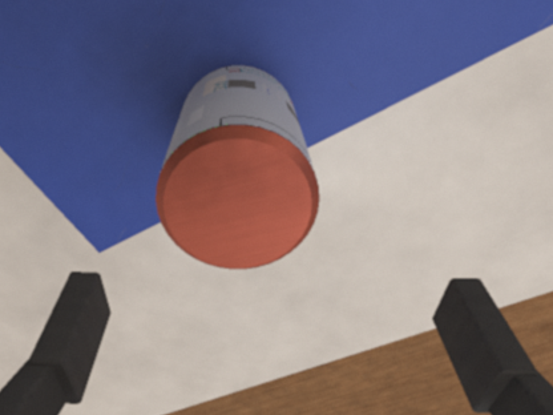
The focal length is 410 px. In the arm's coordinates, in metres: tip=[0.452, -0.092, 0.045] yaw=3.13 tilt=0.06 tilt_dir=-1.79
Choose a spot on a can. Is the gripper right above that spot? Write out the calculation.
Can: pixel (237, 173)
Spot straight below the gripper: (263, 203)
Offset right in the picture ≈ -0.012 m
Offset up in the picture ≈ 0.014 m
Picture right, in the arm's axes = (cos(yaw), sin(yaw)) = (cos(3.13), sin(3.13)) = (-1.000, 0.012)
Picture up, in the arm's axes = (-sin(yaw), cos(yaw)) = (-0.012, -1.000)
Move = offset right × picture right + offset up × picture up = -0.012 × (-1.000, 0.012) + 0.014 × (-0.012, -1.000) = (0.012, -0.014) m
Target = tip + move = (0.452, -0.092) + (0.012, -0.014) = (0.464, -0.106) m
Length of the move = √(0.012² + (-0.014)²) = 0.018 m
Lined up (within 0.02 m)? 0.018 < 0.02, so yes
